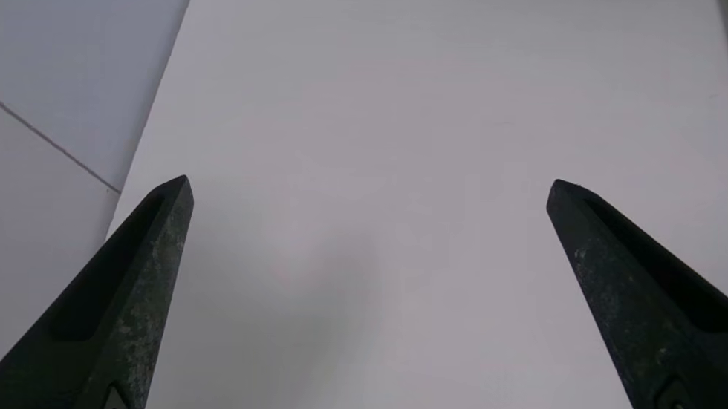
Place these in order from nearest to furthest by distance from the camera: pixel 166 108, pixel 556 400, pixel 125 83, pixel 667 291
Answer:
1. pixel 667 291
2. pixel 556 400
3. pixel 125 83
4. pixel 166 108

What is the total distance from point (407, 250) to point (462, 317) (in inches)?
1.99

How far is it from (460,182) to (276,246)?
0.124 meters

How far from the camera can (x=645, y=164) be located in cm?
29.6

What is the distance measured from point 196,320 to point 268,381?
0.062 m

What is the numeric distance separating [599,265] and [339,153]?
24.2cm

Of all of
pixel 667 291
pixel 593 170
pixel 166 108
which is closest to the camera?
pixel 667 291

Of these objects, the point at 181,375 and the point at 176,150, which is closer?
the point at 181,375

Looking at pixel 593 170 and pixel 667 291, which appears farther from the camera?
pixel 593 170

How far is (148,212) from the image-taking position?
4.03 inches

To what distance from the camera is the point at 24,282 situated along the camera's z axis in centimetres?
26.1

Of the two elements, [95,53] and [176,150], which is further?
[176,150]

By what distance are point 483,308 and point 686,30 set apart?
0.781ft

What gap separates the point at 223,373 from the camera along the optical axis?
0.277 meters

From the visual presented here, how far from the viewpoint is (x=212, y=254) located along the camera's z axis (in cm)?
31.1

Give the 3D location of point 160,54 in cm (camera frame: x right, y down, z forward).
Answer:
(-16.8, -12.4, 38.5)

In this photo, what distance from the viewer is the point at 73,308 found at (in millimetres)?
77

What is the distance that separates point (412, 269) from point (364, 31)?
0.647ft

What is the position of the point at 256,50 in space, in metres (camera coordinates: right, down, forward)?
(-0.088, -0.125, 0.385)

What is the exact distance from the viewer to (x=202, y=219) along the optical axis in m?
0.324

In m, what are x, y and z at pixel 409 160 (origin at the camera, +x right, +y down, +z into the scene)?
(0.030, -0.029, 0.321)

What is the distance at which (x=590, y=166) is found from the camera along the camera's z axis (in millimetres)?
301

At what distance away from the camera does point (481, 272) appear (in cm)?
28.2
